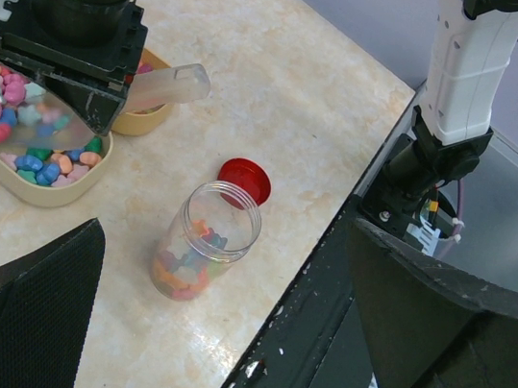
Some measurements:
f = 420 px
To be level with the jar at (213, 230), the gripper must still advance 101 mm.
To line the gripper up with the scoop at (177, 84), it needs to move 38 mm to the left.
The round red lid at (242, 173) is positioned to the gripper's right.
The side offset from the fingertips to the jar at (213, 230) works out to 9 mm to the left.
